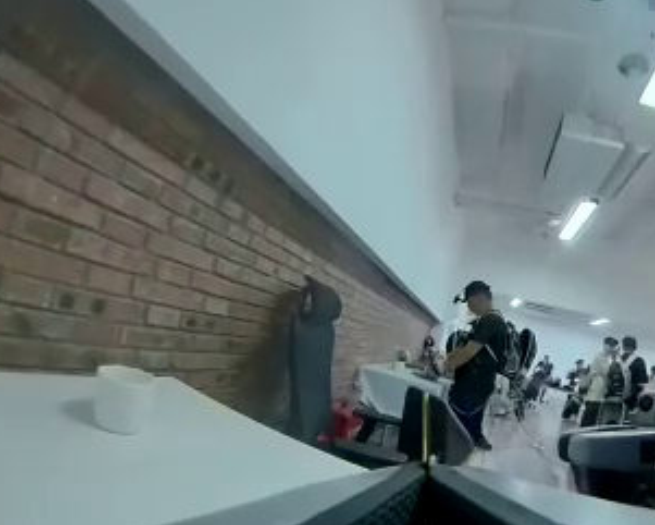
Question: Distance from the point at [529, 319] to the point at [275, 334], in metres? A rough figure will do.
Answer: 4.22 metres.

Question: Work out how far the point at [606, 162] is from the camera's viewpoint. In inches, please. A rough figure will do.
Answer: 82 inches.

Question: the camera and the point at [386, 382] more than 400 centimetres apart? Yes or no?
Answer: No.

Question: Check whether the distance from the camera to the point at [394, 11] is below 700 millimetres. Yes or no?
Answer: No.

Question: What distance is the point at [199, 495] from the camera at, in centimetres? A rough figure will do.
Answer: 39 centimetres.

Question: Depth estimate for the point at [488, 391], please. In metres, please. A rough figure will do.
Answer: 2.25 metres.

